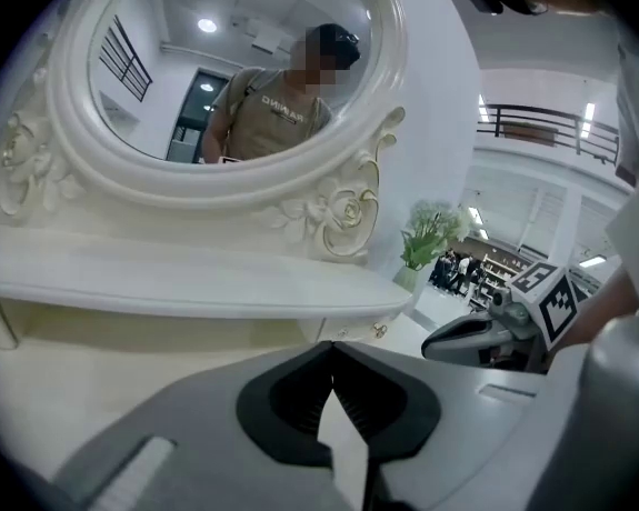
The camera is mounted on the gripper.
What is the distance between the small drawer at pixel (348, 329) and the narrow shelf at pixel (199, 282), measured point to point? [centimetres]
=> 18.6 centimetres.
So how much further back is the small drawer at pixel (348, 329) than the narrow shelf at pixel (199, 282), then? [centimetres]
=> 8.0 centimetres.
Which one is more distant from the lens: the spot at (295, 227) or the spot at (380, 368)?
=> The spot at (295, 227).
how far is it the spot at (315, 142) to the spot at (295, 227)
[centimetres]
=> 12.4 centimetres.
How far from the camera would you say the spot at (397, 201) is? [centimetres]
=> 36.0 centimetres.
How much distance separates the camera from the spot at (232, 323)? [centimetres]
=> 21.3 centimetres.
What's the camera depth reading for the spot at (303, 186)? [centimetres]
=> 22.8 centimetres.
